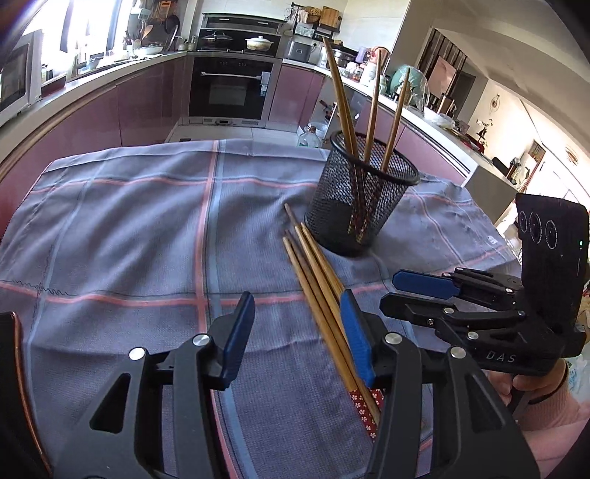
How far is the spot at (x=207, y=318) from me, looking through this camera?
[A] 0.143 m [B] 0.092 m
A
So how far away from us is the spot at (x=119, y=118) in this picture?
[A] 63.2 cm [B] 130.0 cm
A
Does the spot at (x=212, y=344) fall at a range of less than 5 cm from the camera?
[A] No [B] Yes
A
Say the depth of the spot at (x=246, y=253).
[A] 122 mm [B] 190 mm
B
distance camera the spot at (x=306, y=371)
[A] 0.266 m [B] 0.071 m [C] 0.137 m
C
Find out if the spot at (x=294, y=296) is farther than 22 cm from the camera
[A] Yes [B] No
B
